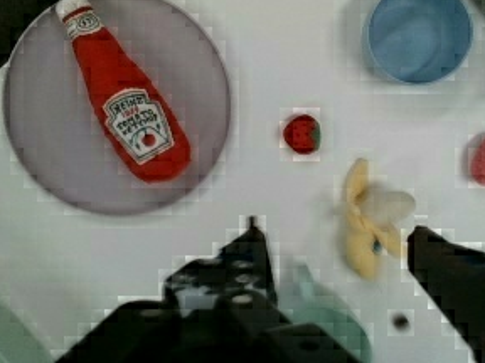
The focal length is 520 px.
> For a grab at the centre of this view, which way should the robot correct to get the blue cup, right or left?
Right
> If a pointer landed on the ketchup bottle seen at (123,103) when it was meant for the banana, which direction would correct it, right or left?
Right
> To bring the small red strawberry seen at (302,133) toward the blue cup, should the gripper drag it rightward in the image?
Yes
> After rotating the image 180 degrees, would the ketchup bottle seen at (123,103) be shown higher than the banana?
No
> When adding a border on one side to centre the banana, which side is left without a border, left or right?
Left
> If the items were listed from top to bottom as they appear in the image, would the blue cup come before the ketchup bottle seen at (123,103)?
Yes
